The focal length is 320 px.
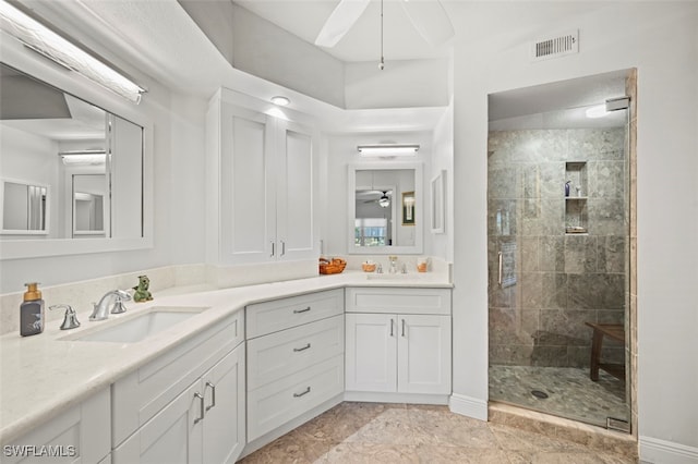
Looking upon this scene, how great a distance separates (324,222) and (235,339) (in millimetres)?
1661

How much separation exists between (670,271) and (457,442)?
1.55 metres

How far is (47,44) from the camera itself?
1.36 m

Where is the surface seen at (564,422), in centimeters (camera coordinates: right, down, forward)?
(136, 121, 201)

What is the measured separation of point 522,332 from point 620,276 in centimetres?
74

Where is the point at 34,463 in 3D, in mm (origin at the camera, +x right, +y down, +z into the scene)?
(-671, 494, 677)

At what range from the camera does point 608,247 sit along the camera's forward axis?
2098 mm

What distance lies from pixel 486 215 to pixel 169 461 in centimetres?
214

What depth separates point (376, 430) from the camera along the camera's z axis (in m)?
2.07

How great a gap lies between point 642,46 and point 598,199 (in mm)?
895

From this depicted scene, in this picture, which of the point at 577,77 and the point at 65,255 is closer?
the point at 65,255

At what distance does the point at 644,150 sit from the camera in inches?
70.8

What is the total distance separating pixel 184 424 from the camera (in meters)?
1.24

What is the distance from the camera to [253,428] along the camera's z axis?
1819 millimetres

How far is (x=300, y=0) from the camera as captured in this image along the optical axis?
6.22 feet

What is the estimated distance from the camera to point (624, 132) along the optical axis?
1.92m

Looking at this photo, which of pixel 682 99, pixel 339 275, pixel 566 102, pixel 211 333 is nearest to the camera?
pixel 211 333

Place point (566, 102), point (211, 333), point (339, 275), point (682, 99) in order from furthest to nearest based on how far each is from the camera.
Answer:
point (339, 275), point (566, 102), point (682, 99), point (211, 333)

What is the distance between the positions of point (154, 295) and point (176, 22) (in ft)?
5.01

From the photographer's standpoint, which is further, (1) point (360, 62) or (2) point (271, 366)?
(1) point (360, 62)

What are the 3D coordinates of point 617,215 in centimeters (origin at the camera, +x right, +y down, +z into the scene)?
(168, -11, 199)

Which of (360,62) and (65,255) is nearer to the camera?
(65,255)

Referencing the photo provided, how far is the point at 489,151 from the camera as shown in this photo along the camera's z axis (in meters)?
2.25
